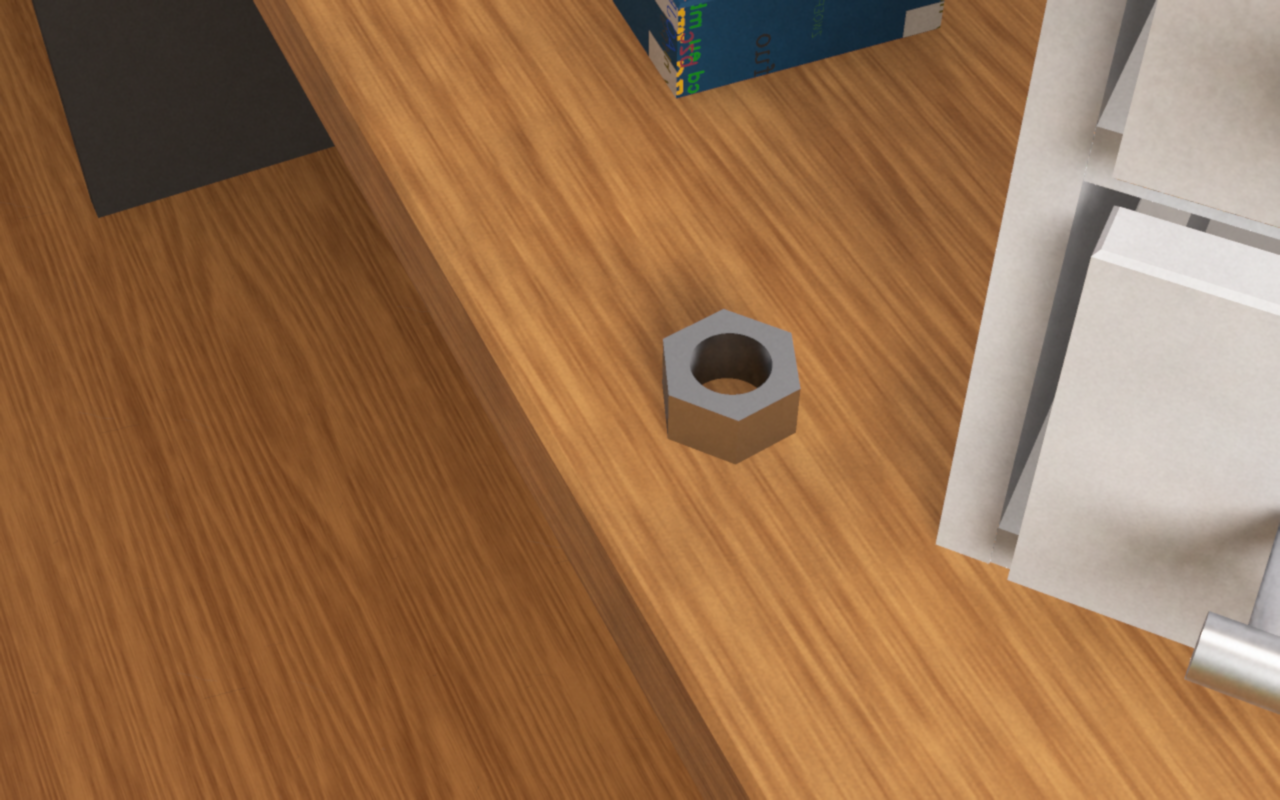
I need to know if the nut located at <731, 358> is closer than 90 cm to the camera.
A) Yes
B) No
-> A
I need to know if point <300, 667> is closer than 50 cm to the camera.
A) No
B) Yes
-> A
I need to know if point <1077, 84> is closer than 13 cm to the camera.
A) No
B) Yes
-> A
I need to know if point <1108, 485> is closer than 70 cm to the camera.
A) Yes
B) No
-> A
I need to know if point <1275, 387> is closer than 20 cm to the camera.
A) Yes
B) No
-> B
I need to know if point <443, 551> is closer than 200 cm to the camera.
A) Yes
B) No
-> A
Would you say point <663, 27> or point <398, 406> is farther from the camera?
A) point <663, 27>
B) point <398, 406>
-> B
